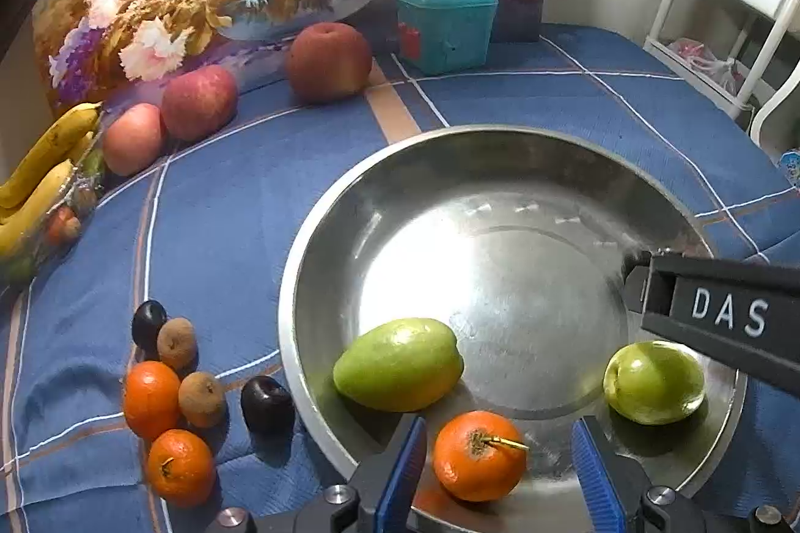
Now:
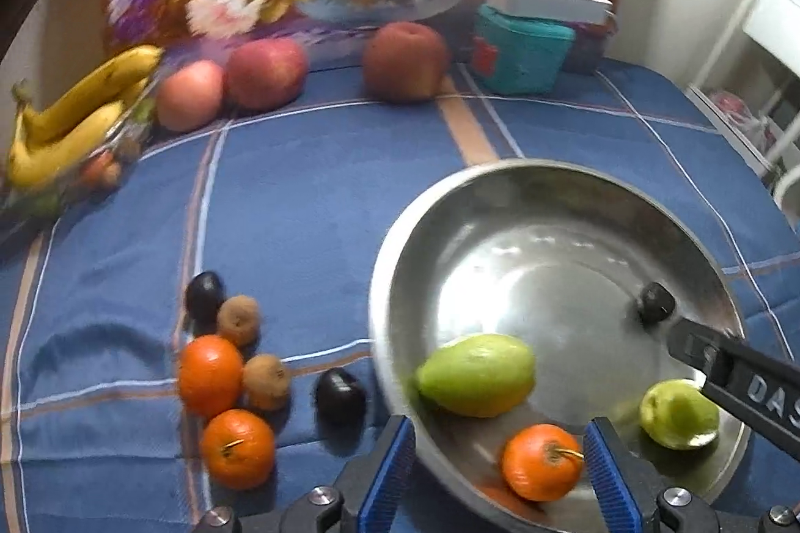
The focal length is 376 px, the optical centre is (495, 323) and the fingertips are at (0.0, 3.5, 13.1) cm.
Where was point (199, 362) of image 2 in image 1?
[137, 388]
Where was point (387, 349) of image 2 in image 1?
[295, 351]
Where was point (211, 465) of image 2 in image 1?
[156, 486]
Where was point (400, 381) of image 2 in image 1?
[311, 381]
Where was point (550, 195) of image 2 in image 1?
[479, 161]
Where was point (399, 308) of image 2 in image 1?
[307, 306]
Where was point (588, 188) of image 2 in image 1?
[520, 146]
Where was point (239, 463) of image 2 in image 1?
[176, 481]
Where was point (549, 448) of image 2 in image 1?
[472, 439]
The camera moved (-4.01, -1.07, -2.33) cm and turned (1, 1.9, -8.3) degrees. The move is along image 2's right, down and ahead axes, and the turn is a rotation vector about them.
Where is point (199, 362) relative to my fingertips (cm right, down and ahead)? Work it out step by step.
Same point in image 1: (137, 388)
Lens distortion: too large to triangulate
Depth by eye ≈ 13.1 cm
Right of the camera ≈ -13.4 cm
Down from the camera ≈ 1.8 cm
Offset = (right, down, depth) − fingertips = (-13.4, 1.8, 13.1) − (0.0, 3.5, 13.1) = (-13.4, -1.7, 0.0) cm
Between the fingers? no
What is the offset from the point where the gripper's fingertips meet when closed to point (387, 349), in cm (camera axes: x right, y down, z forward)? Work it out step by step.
Same point in image 1: (295, 351)
Lens distortion: too large to triangulate
Depth by eye ≈ 15.7 cm
Right of the camera = (x − centre x) × depth ÷ focal length = (387 − 495) × 15.7 ÷ 376 = -4.5 cm
Down from the camera = (y − centre y) × depth ÷ focal length = (349 − 323) × 15.7 ÷ 376 = 1.1 cm
Offset = (right, down, depth) − fingertips = (-4.5, 1.1, 15.7) − (0.0, 3.5, 13.1) = (-4.5, -2.4, 2.6) cm
Between the fingers? no
